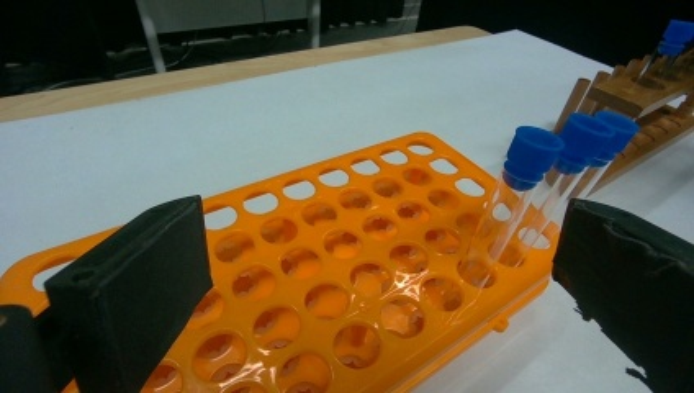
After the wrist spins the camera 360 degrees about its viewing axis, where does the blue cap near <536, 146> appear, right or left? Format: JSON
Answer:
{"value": "right"}
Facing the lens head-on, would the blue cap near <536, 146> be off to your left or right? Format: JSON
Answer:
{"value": "left"}
